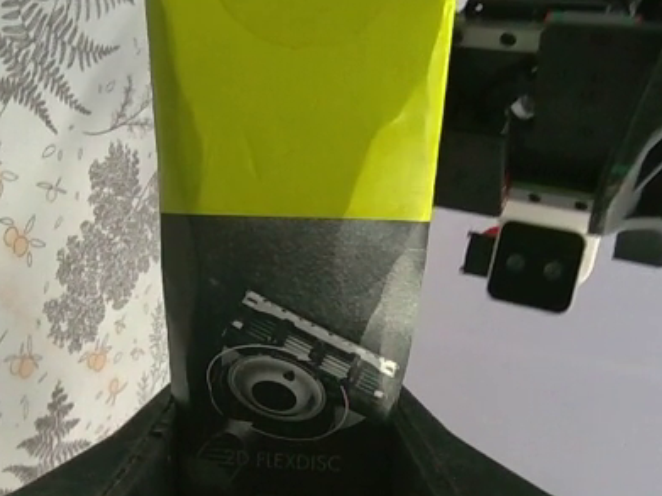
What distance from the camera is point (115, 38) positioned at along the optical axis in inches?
14.13

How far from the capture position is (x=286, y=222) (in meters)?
0.108

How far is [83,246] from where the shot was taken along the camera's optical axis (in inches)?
13.76

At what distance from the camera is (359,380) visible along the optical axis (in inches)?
4.47

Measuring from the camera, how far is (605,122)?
25.5 cm

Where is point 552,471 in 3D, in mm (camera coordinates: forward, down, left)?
(660, 224, -222)

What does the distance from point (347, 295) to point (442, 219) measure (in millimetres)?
735

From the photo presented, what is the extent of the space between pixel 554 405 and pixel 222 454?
0.645 meters

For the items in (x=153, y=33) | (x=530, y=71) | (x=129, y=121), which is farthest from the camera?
(x=129, y=121)

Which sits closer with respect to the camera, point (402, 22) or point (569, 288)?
point (402, 22)

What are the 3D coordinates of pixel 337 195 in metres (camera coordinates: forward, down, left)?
(0.109, -0.008, -0.001)

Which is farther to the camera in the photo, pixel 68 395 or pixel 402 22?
pixel 68 395

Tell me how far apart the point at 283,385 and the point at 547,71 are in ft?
0.591

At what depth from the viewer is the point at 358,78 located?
107mm

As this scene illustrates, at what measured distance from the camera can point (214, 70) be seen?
0.104 meters

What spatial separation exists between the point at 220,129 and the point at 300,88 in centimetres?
1.4

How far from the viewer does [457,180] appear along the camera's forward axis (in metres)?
0.307

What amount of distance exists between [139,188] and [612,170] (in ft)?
0.926

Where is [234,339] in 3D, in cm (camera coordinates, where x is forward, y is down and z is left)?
(11.1, 1.5, 1.6)

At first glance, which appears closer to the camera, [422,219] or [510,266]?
[422,219]

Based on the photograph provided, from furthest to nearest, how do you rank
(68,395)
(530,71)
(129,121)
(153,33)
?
1. (129,121)
2. (68,395)
3. (530,71)
4. (153,33)

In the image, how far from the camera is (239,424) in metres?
0.113

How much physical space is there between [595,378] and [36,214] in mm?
590
